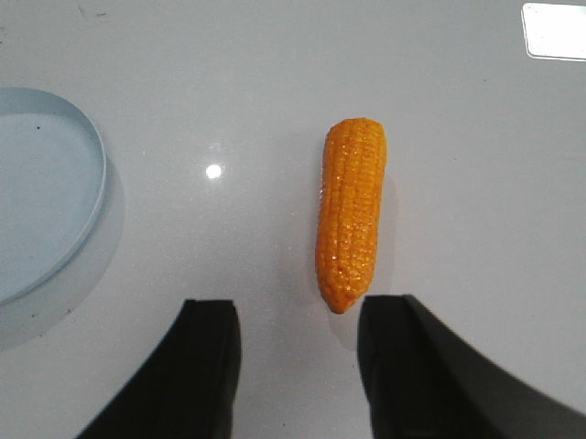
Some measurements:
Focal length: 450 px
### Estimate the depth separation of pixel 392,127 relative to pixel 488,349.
Approx. 7.7 centimetres

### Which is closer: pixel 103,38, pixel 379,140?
Pixel 379,140

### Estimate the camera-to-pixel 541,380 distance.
Approx. 27.6 centimetres

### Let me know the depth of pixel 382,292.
Approx. 30.3 centimetres

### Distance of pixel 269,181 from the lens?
Approx. 34.3 centimetres

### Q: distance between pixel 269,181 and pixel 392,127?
Approx. 10.8 centimetres

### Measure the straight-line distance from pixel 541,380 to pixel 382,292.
Approx. 10.6 centimetres

